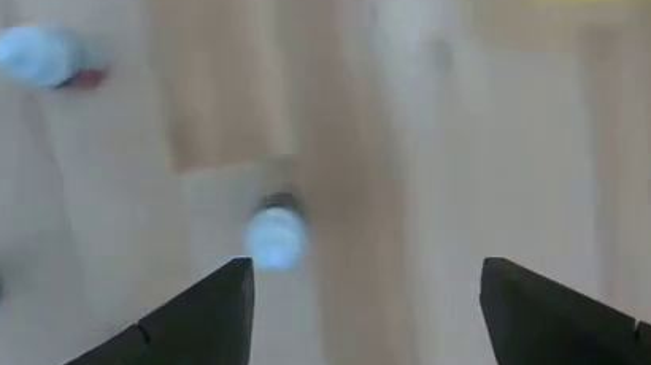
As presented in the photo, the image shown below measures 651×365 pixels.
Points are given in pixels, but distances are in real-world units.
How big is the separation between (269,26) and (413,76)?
55 millimetres

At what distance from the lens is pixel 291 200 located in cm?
19.2

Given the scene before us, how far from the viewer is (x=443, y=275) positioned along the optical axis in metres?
0.198

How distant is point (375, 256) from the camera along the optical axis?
0.642ft

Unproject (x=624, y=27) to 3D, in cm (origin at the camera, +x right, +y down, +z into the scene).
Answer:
(10.8, -5.6, 18.6)

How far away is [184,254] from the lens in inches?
7.59

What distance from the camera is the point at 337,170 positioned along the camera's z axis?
19.0 centimetres

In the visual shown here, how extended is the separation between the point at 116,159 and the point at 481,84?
0.136 m

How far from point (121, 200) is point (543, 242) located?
16.0 cm

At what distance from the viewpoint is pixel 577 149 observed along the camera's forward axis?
0.632 feet

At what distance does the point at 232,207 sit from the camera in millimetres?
191

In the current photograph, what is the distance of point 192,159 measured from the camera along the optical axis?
0.617 feet

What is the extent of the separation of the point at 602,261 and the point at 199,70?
0.169 metres

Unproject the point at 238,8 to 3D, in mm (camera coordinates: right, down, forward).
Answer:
(-31, -61, 181)

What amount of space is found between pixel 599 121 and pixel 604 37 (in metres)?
0.030

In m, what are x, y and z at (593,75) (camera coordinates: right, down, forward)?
(0.098, -0.039, 0.189)

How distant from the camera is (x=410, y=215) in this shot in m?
0.194
